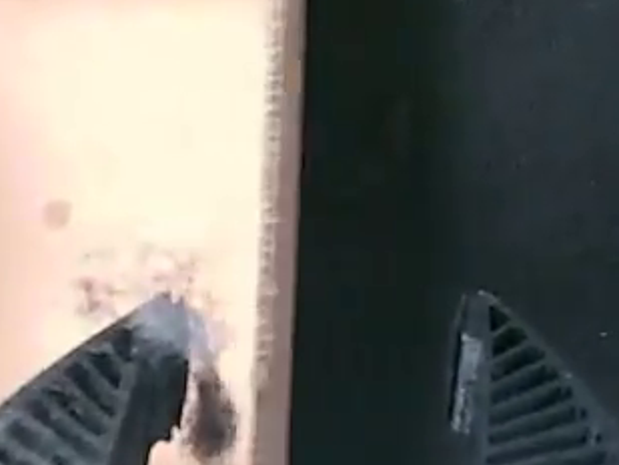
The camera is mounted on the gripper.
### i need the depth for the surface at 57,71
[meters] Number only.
0.198

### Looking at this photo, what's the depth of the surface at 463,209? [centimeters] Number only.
18.7

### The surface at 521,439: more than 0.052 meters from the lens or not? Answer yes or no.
Yes

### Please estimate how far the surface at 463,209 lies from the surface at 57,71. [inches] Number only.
3.7

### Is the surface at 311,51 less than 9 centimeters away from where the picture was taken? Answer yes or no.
No

